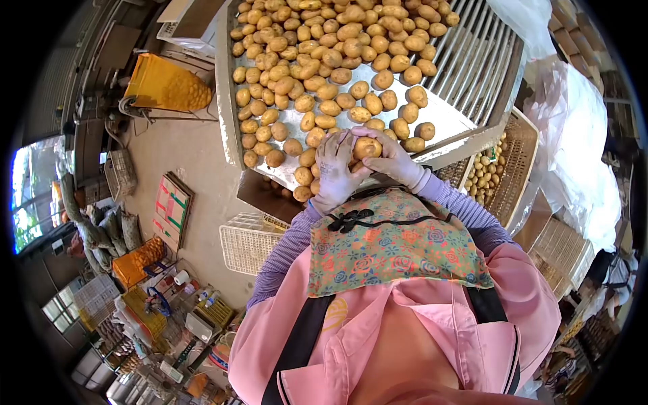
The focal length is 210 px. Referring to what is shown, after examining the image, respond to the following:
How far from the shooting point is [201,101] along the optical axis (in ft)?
4.087

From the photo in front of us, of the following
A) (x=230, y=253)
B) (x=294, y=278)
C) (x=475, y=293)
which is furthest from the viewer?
(x=230, y=253)

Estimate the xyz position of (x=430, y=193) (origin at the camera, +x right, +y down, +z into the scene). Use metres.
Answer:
(0.189, -0.017, 0.363)

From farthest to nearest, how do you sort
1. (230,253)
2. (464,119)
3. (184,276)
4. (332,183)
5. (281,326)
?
(184,276)
(230,253)
(464,119)
(332,183)
(281,326)

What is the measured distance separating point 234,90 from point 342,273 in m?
0.604

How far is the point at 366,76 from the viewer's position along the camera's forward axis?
49.1 centimetres

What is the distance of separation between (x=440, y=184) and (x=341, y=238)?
219 mm

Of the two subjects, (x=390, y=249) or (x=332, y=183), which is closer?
(x=390, y=249)

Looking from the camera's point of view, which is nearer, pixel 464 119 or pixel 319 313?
pixel 319 313

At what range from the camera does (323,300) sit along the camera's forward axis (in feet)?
0.714

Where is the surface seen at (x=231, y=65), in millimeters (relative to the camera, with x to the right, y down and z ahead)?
(-313, -432, 493)

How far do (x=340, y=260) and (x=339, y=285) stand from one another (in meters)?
0.040

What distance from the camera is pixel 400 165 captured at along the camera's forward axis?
1.156 feet

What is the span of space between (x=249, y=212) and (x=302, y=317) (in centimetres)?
148.8

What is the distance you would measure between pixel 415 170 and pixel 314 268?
0.824 feet

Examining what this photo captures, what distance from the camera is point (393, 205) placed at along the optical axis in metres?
0.340

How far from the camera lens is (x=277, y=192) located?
1.007 m

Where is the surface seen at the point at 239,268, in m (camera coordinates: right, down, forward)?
(-0.661, 0.476, 1.346)

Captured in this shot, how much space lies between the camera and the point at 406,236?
0.262 m

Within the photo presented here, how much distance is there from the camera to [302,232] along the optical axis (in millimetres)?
398

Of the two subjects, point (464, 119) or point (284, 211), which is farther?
point (284, 211)

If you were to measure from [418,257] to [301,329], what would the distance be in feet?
0.500

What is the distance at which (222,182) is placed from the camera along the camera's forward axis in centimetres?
149.4
